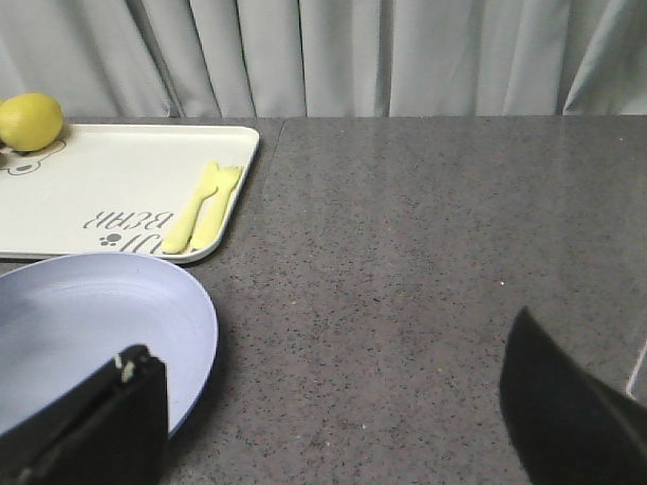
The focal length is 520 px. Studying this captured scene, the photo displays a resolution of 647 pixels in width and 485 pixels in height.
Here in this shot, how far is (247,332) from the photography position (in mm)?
402

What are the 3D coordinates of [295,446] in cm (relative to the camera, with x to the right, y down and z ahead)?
(-1.7, 12.6, 32.5)

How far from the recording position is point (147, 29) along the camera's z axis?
2.148ft

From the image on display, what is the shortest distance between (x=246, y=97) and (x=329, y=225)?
29.2cm

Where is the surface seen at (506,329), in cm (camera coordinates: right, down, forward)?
(13.8, 6.5, 39.7)

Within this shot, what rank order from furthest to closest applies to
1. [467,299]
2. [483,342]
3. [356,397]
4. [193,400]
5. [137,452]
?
[467,299]
[483,342]
[356,397]
[193,400]
[137,452]

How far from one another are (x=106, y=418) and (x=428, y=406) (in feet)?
0.94

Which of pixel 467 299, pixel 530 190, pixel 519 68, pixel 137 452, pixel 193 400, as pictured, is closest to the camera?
pixel 137 452

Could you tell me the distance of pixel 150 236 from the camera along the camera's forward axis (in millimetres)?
500

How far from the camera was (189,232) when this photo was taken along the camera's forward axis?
0.49 meters

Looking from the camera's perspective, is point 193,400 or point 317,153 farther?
point 317,153

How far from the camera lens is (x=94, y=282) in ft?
1.42

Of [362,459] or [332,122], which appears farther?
[332,122]

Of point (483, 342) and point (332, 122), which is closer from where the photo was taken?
point (483, 342)

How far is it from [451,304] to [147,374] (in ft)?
1.12

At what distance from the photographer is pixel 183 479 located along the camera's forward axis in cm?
31.2

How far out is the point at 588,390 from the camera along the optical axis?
0.286 feet

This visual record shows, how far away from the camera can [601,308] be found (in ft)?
1.35

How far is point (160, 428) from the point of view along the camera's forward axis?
0.372 ft

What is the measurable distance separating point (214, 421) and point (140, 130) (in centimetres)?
45.3

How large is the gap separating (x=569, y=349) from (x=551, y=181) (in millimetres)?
240

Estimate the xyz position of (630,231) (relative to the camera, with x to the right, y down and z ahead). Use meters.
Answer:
(0.283, -0.010, 0.486)

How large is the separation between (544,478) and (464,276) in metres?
0.36
